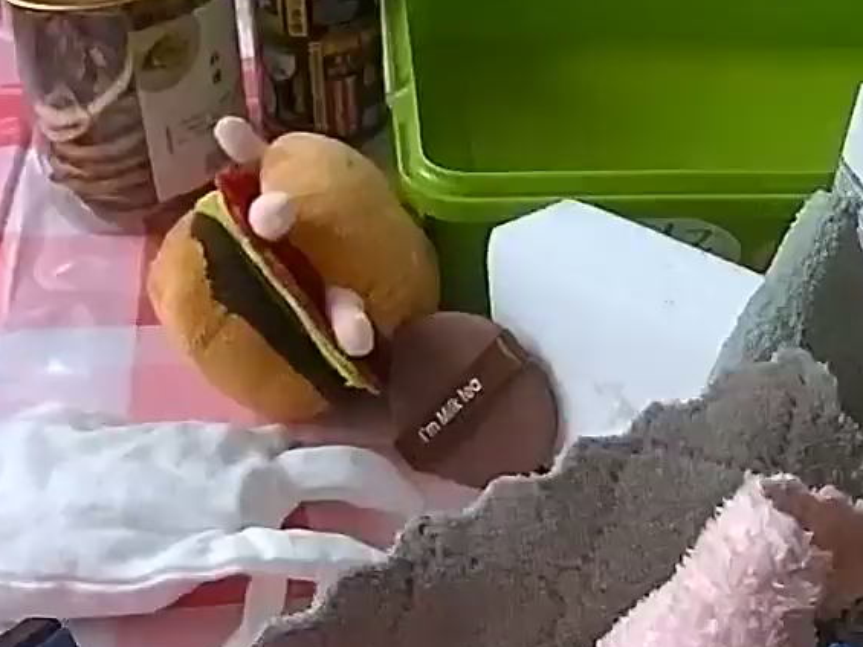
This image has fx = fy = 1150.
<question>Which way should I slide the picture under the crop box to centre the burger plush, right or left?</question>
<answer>Right</answer>
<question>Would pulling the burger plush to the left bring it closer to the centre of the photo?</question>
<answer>No</answer>
